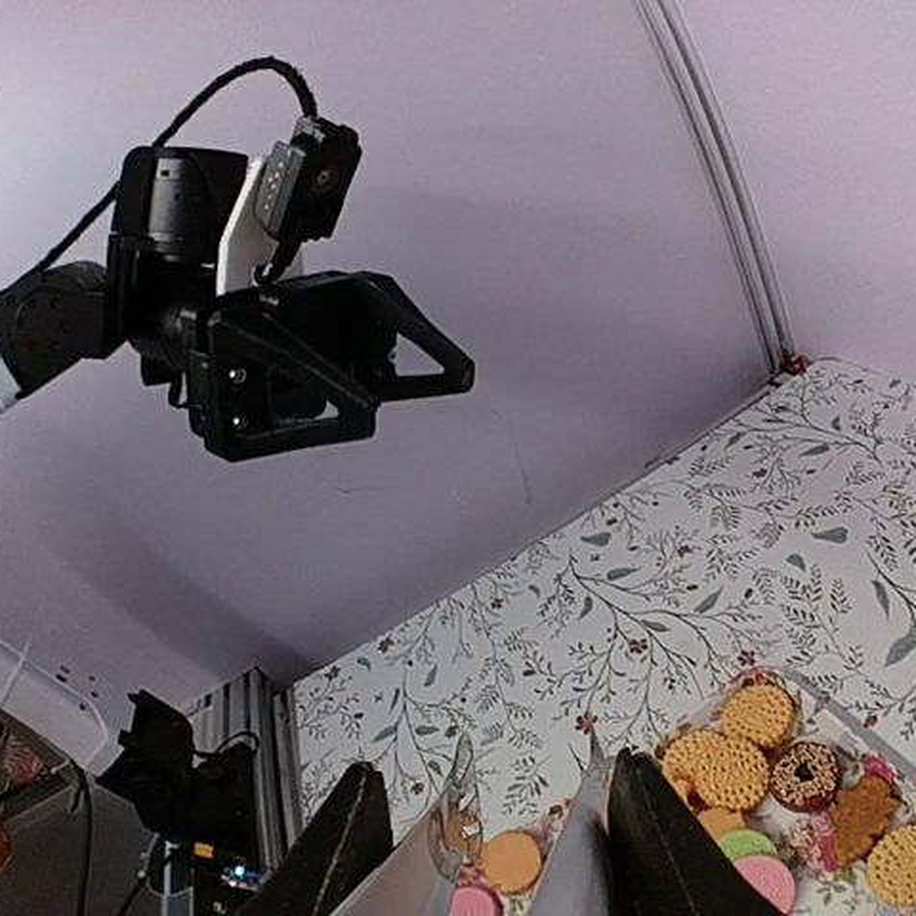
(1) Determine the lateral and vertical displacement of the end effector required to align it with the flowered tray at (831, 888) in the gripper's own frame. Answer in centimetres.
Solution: Move 18.2cm right and 23.8cm down.
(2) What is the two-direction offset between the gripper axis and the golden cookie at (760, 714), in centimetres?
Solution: Shift 17.1cm right and 22.1cm down.
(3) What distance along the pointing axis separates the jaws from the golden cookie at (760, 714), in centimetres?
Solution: Roughly 20.2cm ahead of the tips.
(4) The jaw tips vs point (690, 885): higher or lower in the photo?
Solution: In the photo, the jaw tips appear higher than point (690, 885).
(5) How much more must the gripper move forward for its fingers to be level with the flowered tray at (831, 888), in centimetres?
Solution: Approx. 7.7cm.
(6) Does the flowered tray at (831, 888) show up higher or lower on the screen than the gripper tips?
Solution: The flowered tray at (831, 888) is lower in the image.
